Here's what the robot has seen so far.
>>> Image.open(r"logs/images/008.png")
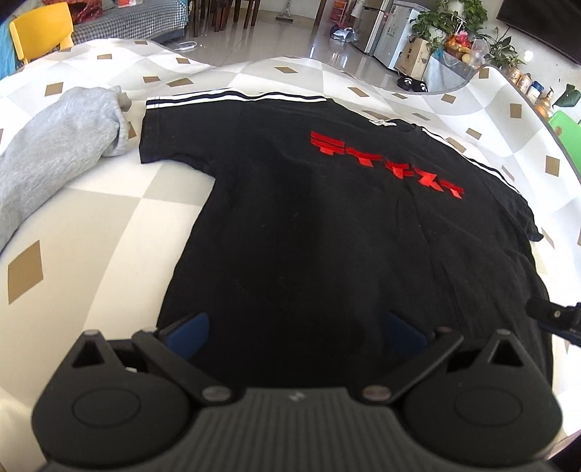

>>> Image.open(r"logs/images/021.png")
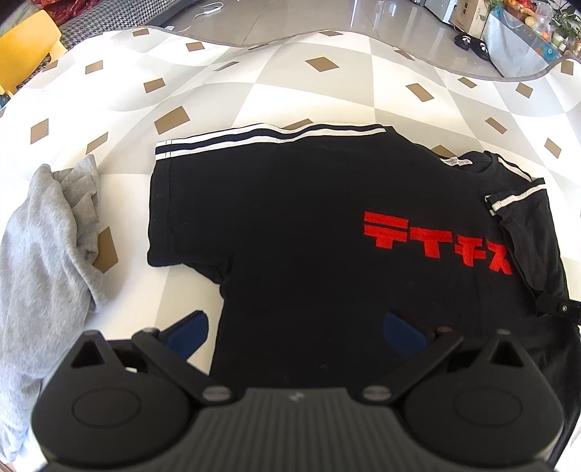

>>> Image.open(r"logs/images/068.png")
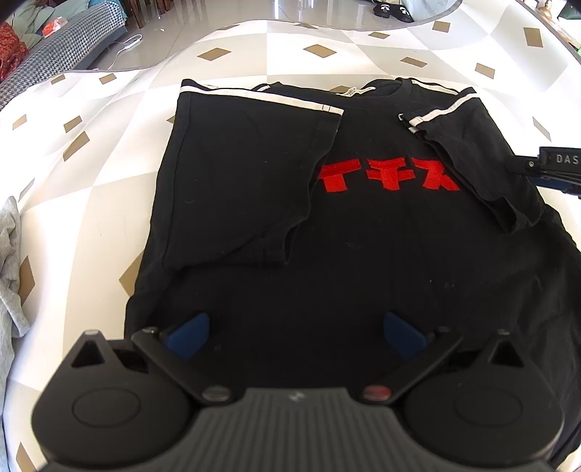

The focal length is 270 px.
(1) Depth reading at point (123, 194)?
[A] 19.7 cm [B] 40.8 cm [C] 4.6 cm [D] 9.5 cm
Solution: A
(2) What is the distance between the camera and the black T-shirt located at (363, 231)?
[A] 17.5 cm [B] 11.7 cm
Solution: A
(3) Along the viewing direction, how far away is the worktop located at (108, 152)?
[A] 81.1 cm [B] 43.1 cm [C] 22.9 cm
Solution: C
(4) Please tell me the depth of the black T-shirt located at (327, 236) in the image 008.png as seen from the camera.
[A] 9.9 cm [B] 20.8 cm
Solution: B
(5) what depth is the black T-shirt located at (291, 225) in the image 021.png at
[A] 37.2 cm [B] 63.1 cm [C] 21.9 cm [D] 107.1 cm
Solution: C
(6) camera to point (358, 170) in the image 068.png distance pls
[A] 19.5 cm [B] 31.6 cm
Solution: A
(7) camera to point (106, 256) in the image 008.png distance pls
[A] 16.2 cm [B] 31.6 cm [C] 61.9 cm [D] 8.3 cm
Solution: A
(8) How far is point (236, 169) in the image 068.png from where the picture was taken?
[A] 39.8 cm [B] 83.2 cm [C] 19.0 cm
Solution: C
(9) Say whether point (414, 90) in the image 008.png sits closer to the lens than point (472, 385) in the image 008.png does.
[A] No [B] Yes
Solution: A
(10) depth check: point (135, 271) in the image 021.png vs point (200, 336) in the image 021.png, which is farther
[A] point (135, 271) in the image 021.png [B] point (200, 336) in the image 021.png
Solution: A
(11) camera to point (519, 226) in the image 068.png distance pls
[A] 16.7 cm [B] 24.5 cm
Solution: A
